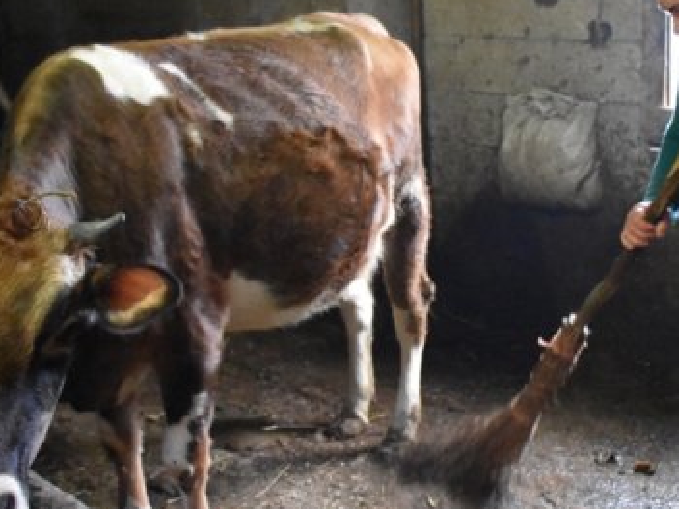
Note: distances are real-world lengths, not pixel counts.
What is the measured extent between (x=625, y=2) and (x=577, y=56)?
0.35 m

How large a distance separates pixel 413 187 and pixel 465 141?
1.38 metres

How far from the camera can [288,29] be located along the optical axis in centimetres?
374

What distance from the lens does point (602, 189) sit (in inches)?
185

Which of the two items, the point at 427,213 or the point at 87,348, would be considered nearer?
the point at 87,348

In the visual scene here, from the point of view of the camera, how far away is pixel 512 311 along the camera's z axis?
524cm

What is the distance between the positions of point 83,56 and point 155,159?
38 cm

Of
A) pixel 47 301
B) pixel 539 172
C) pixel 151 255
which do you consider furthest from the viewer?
pixel 539 172

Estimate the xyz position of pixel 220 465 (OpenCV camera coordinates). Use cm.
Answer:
(-44, 79, 394)

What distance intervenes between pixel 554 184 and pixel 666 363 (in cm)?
97

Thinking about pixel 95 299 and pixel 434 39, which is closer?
pixel 95 299

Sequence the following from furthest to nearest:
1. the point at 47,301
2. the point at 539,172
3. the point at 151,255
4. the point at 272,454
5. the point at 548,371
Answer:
1. the point at 539,172
2. the point at 272,454
3. the point at 548,371
4. the point at 151,255
5. the point at 47,301

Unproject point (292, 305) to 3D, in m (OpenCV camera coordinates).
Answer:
(-0.15, 0.17, 3.46)

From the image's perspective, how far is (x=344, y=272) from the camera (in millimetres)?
3571

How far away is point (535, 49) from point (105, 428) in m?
2.83

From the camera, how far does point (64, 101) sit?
281 centimetres

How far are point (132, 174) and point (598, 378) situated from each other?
2.52 m

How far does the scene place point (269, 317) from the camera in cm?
346

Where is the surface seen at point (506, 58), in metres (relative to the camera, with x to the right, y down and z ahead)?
(0.82, -0.97, 5.00)

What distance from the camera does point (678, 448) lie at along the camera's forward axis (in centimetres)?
382

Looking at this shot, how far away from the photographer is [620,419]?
4098mm

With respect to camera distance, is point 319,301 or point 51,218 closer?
point 51,218

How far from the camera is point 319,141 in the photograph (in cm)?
334
